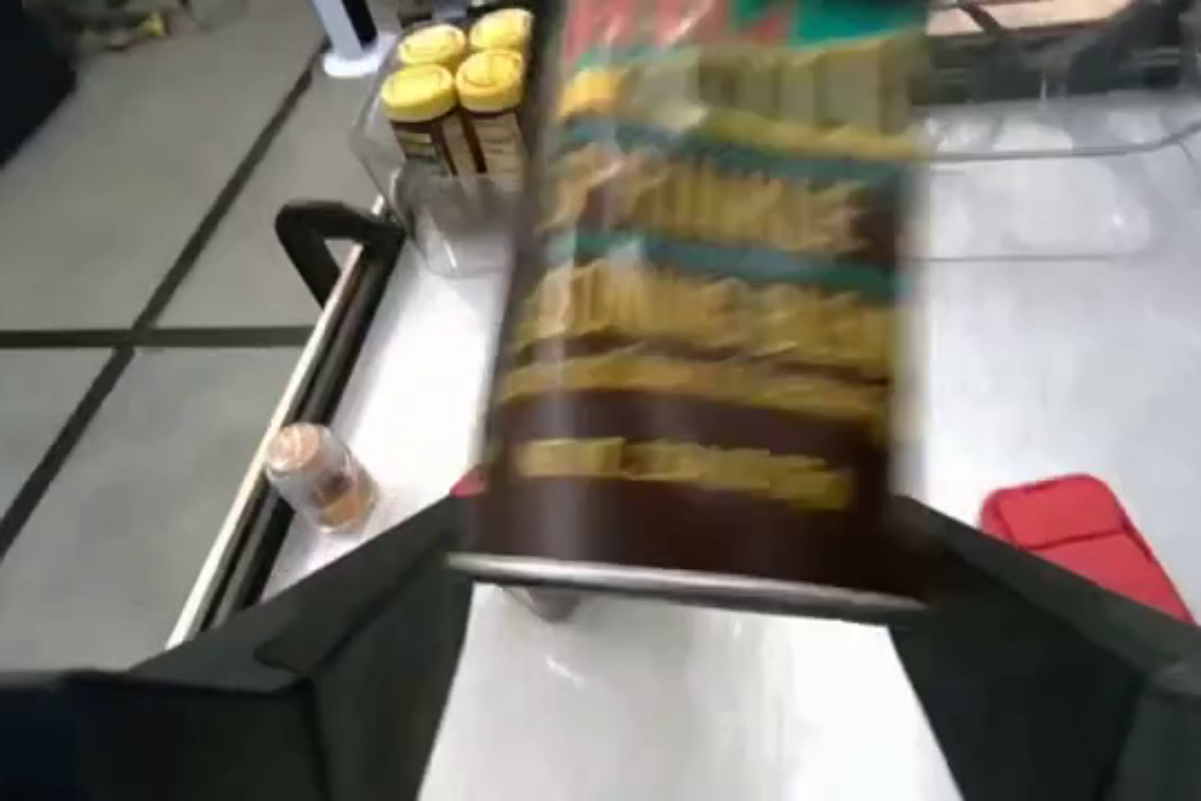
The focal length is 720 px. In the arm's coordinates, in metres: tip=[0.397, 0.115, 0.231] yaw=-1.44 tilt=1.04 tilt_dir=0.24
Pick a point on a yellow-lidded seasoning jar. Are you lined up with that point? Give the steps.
Yellow-lidded seasoning jar: at (492, 70)
Where the gripper would land, going straight down: (680, 532)
Offset right in the image ~ -0.108 m
Offset up in the image ~ 0.397 m
Image right, in the arm's axes = (cos(yaw), sin(yaw)) = (cos(-1.44), sin(-1.44)) = (0.130, -0.991)
Image up, in the arm's axes = (-sin(yaw), cos(yaw)) = (0.991, 0.130)
Move = offset right * image right + offset up * image up = -0.108 * (0.130, -0.991) + 0.397 * (0.991, 0.130) = (0.379, 0.159) m
Target = tip + move = (0.397, 0.115) + (0.379, 0.159) = (0.776, 0.274) m
Length of the move = sqrt(0.379**2 + 0.159**2) = 0.411 m
Lined up (within 0.02 m)? 0.411 >= 0.02, so no
